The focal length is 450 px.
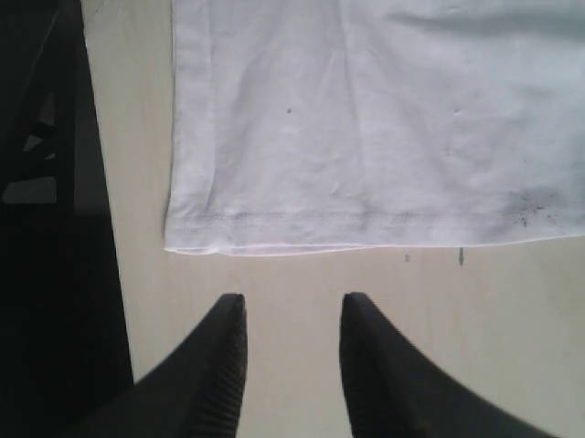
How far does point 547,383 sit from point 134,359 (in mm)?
249

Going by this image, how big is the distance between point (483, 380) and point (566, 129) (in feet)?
0.533

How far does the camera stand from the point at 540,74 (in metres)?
0.291

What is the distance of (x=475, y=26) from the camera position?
0.983ft

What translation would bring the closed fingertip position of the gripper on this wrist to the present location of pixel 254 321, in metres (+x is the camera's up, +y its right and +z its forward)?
(-0.042, -0.025, 0.165)

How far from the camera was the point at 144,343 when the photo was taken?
0.290 m

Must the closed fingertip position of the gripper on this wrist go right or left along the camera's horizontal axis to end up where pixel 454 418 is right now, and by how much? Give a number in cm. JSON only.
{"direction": "right", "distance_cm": 2.2}

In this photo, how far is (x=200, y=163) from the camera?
30.5 centimetres

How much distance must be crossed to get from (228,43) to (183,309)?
0.605 ft

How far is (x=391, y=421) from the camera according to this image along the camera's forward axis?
0.231 ft

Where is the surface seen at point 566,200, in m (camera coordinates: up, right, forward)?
(0.001, 0.168, 0.278)

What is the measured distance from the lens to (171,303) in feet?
0.959

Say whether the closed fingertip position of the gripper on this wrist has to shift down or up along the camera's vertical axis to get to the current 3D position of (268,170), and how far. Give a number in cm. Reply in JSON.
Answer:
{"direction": "up", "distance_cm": 5.4}

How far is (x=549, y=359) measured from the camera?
0.266m

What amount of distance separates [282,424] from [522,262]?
175 millimetres

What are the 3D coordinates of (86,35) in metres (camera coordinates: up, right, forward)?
(0.121, -0.148, 0.330)

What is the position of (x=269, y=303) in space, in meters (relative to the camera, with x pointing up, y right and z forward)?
(-0.065, -0.014, 0.286)

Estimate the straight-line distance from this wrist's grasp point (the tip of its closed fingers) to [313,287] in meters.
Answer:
0.166

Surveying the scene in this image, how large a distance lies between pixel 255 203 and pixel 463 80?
0.158 meters

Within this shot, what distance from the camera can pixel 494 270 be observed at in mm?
276

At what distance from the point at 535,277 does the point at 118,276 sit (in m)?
0.270

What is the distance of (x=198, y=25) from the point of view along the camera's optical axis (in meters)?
0.321
